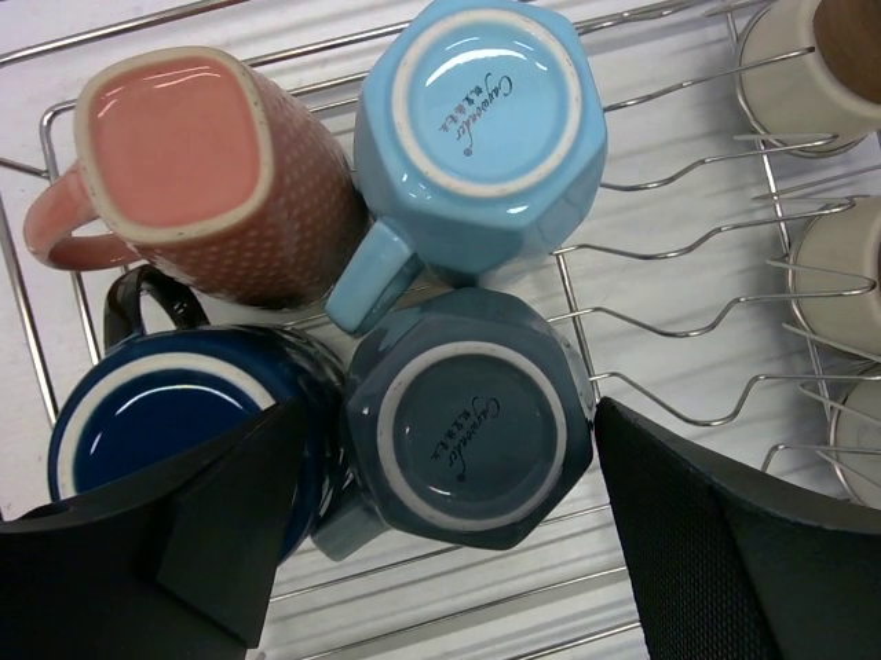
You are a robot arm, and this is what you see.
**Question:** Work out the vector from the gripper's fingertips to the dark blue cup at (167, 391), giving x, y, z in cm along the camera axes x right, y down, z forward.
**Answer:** [-8.2, -0.2, 0.9]

